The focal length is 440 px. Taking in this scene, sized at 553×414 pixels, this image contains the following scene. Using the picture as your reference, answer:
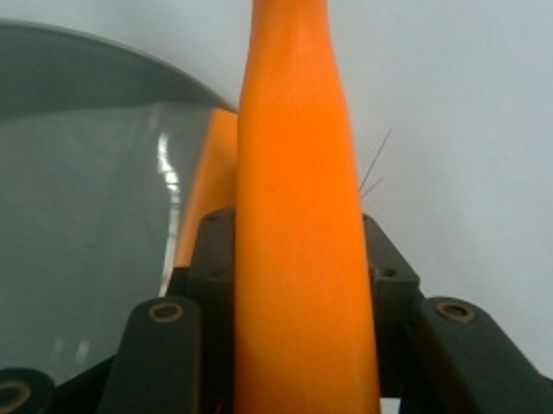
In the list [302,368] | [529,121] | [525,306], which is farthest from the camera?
[529,121]

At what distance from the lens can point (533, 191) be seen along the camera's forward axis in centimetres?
15.7

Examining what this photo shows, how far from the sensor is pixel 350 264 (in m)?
0.075

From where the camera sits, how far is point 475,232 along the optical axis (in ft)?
0.492

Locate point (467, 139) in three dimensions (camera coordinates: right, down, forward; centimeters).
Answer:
(6.8, -2.4, 16.3)

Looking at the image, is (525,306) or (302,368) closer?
(302,368)

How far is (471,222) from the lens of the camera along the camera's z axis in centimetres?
15.1

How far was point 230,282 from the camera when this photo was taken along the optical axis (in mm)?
77

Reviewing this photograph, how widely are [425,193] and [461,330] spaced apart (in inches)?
3.61

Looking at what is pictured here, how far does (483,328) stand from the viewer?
69mm

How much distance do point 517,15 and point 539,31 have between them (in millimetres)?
11

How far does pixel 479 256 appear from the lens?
147mm

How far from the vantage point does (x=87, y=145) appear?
159 mm

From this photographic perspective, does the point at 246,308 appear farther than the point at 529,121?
No

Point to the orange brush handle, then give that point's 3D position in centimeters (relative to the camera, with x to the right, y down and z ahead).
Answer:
(302, 270), at (0.4, 1.1, 7.4)

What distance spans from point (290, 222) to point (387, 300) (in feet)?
0.073

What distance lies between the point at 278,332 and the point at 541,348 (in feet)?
0.353

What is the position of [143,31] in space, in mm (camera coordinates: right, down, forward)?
(-54, -71, 174)
